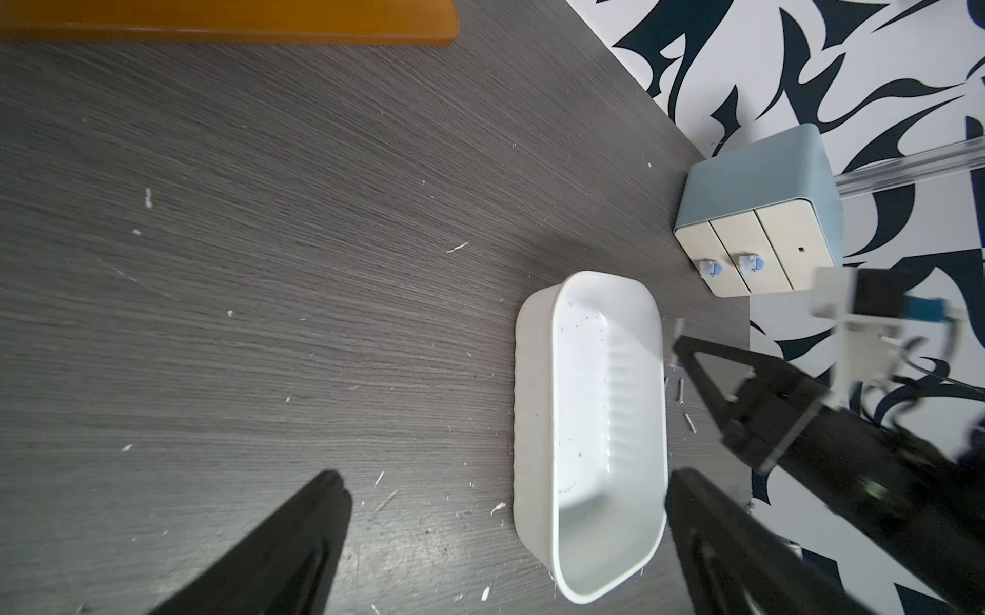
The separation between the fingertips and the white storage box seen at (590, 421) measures 299 millimetres.
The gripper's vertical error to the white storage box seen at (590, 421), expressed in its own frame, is 187 millimetres down.
